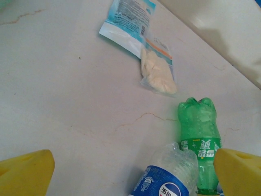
depth of the blue-white packet at [130, 24]
I need it in inches. No need to be exact. Answer: 11
depth of the green bottle at [200, 135]
I need it in inches. No need to be exact. Answer: 9
depth of point [85, 51]
I need it in inches. No need to be exact. Answer: 9
depth of point [116, 17]
I need it in inches. No need to be exact. Answer: 11
depth of point [222, 165]
I need it in inches. No need to be exact. Answer: 3
